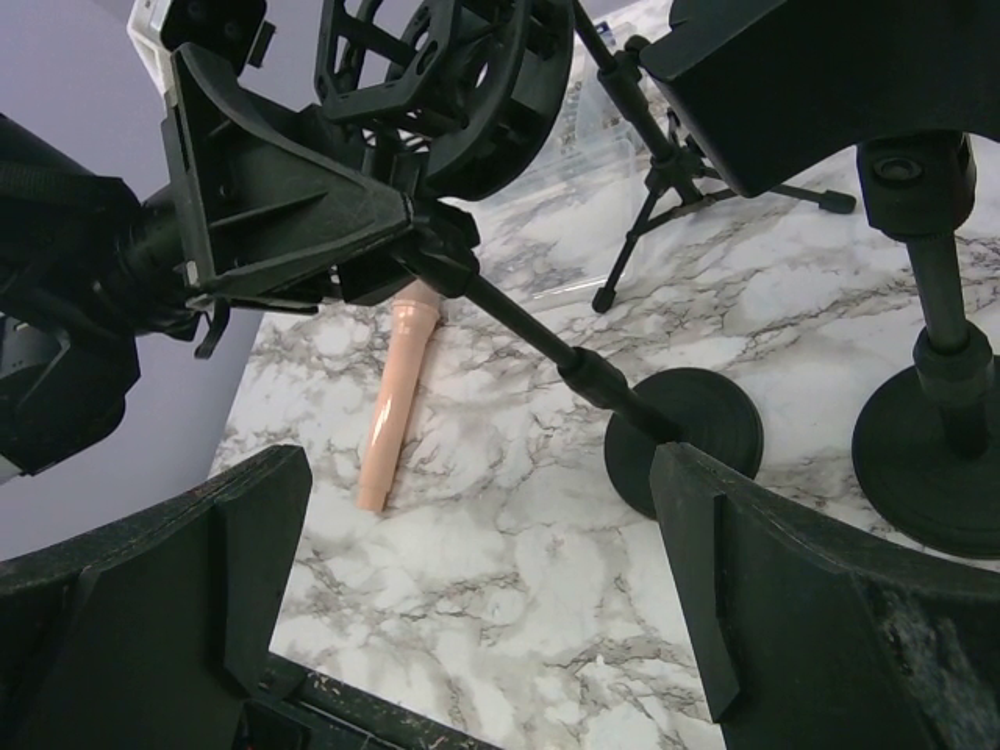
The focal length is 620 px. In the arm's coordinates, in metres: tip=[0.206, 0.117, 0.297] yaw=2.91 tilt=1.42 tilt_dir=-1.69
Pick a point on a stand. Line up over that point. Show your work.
Stand: pixel (678, 164)
Spot straight below the gripper: (791, 607)
Offset right in the image ≈ 0.007 m (measured parallel to the ground, though from here the point appears left of the landing spot)
Offset up in the image ≈ 0.293 m
Image right, in the arm's axes = (cos(yaw), sin(yaw)) = (cos(2.91), sin(2.91)) = (-0.973, 0.230)
Image up, in the arm's axes = (-sin(yaw), cos(yaw)) = (-0.230, -0.973)
Move = offset right * image right + offset up * image up = 0.007 * (-0.973, 0.230) + 0.293 * (-0.230, -0.973) = (-0.074, -0.283) m
Target = tip + move = (0.206, 0.117) + (-0.074, -0.283) = (0.132, -0.166) m
Distance to move = sqrt((-0.074)^2 + (-0.283)^2) = 0.293 m
Lined up before moving (within 0.02 m)? 0.293 >= 0.02, so no
